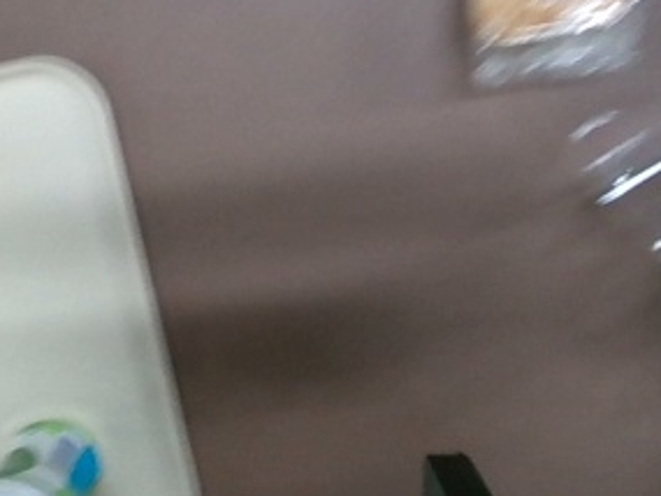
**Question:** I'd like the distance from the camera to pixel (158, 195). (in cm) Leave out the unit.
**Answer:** 43.9

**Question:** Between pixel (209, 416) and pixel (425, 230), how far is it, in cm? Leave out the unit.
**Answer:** 14.7

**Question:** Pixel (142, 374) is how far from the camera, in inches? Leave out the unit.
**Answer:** 18.2

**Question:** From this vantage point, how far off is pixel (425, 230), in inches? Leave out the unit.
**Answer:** 17.5

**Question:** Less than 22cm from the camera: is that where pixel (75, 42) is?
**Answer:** No

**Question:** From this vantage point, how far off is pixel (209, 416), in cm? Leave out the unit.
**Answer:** 46.9

